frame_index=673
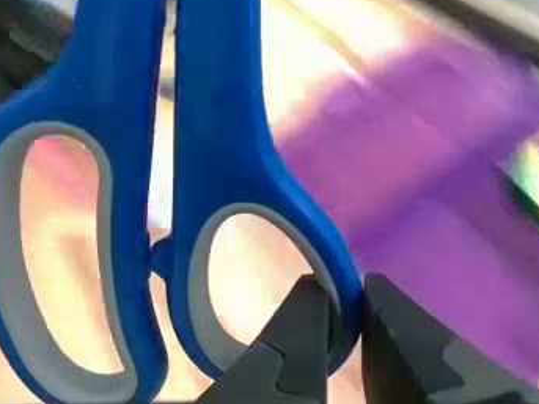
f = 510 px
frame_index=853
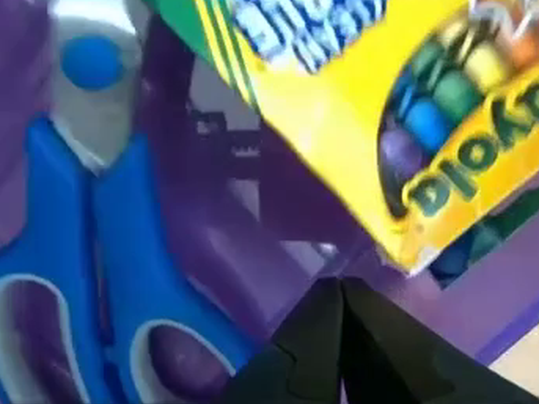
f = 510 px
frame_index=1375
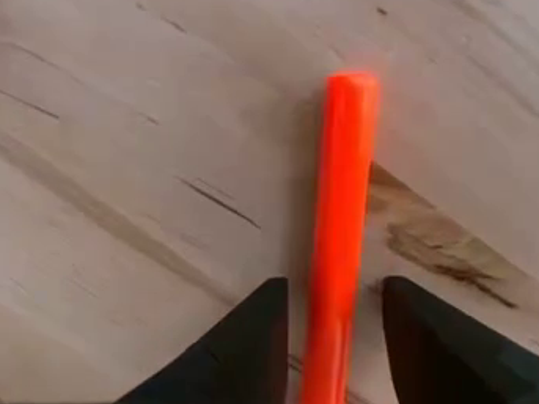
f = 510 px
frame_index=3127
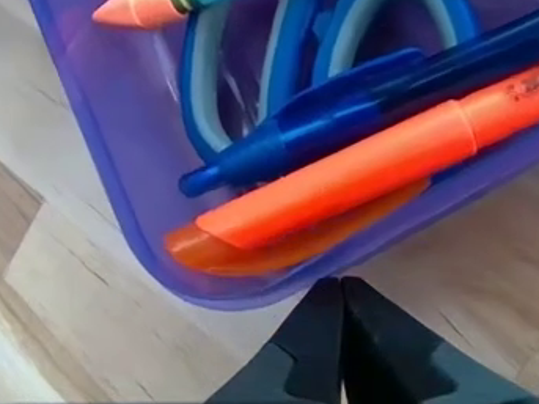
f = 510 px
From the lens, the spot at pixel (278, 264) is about 4.2 inches away.
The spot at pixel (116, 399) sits 5.6 inches from the camera.
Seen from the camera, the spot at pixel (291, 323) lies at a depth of 3.1 inches.
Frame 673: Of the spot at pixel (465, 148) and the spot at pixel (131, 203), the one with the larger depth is the spot at pixel (465, 148).
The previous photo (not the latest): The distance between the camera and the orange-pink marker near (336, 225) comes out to 3.8 inches.
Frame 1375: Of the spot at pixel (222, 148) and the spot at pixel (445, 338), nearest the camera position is the spot at pixel (445, 338).
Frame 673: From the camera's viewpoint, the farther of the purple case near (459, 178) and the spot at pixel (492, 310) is the purple case near (459, 178).
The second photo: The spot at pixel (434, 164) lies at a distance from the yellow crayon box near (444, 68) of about 0.7 inches.
